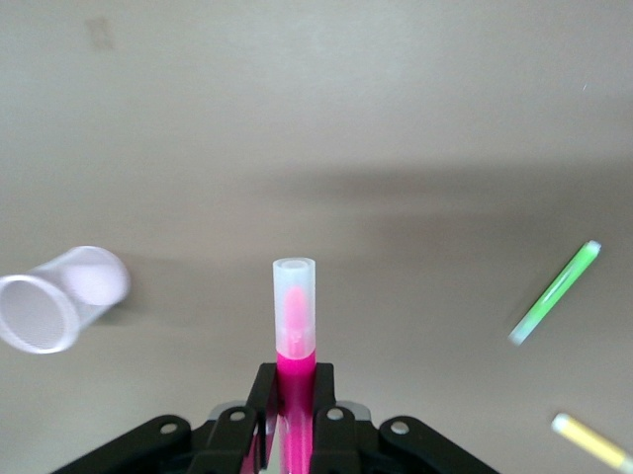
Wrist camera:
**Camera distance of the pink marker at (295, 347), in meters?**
Its depth is about 0.146 meters.

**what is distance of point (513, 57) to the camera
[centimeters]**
Around 34.4 centimeters.

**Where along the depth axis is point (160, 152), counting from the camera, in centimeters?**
It's roughly 41.2 centimeters from the lens.

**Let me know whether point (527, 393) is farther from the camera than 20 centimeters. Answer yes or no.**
yes

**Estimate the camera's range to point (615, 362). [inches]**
Maybe 17.2 inches.

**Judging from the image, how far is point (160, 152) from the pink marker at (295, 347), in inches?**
I get 13.4 inches.

